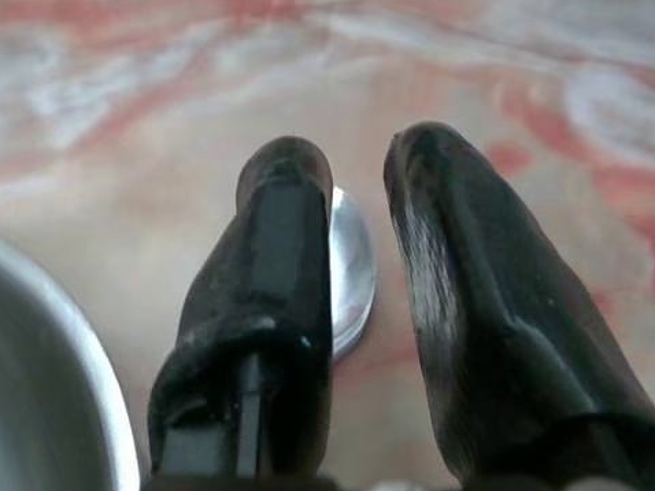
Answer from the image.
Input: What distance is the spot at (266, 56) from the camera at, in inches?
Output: roughly 10.8 inches
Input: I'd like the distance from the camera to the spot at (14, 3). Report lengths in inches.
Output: roughly 11.7 inches
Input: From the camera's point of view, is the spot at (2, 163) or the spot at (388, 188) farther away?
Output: the spot at (2, 163)
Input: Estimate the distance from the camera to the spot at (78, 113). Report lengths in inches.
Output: roughly 8.8 inches
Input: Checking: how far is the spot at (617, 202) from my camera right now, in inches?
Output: roughly 8.7 inches
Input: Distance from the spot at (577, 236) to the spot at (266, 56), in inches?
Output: roughly 6.6 inches
